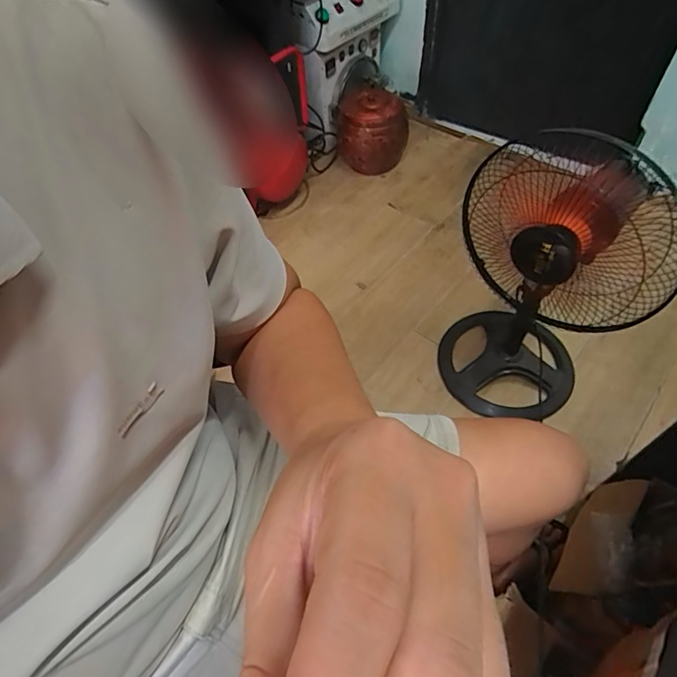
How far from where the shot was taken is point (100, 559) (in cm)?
27.2

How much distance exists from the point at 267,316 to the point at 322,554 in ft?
0.863

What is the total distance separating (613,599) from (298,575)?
2.427 ft

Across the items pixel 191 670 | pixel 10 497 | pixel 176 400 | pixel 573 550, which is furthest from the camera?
pixel 573 550

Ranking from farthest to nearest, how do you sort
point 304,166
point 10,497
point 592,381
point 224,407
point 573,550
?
point 304,166, point 592,381, point 573,550, point 224,407, point 10,497

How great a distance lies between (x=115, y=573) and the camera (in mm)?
277

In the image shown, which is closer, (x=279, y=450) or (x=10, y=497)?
(x=10, y=497)

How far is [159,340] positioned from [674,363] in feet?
4.362

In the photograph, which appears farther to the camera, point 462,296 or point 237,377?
point 462,296

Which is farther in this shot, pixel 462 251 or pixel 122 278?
pixel 462 251

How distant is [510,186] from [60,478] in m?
0.759

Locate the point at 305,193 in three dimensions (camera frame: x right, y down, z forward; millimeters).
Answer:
(-121, -530, 1693)

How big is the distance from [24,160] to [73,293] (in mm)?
56

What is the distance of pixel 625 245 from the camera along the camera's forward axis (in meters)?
0.656

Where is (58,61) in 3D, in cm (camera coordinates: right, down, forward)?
(-11.5, -11.4, 18.7)

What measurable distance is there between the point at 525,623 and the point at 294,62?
4.738 feet

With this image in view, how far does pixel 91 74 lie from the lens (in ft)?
0.642

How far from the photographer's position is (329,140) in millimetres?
1728

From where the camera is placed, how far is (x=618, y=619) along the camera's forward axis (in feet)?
2.283

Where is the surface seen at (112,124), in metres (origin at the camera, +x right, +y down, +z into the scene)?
(-0.102, -0.097, 0.207)

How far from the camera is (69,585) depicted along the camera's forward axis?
260 mm

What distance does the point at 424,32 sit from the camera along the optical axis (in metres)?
1.709

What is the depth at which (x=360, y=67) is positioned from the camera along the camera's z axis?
1.669 meters
